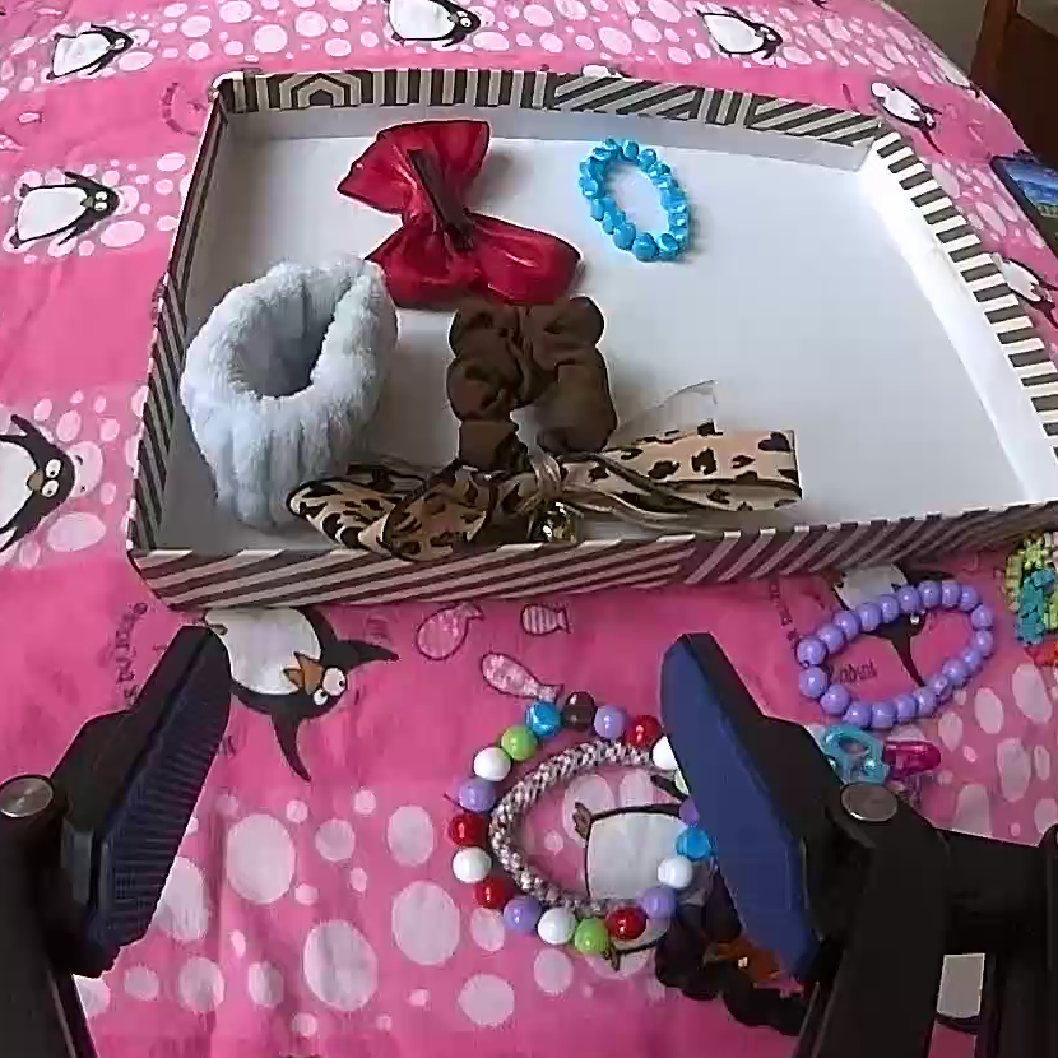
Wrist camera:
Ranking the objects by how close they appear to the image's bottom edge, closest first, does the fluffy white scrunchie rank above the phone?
Yes

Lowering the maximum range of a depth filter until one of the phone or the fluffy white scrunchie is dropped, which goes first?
The phone

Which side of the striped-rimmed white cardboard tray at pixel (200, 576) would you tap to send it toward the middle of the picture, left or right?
Left

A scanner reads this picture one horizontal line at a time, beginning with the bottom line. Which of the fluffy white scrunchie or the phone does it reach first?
The fluffy white scrunchie

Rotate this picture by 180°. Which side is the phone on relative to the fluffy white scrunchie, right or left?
Left

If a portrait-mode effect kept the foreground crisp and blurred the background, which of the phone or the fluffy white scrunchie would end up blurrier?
The phone

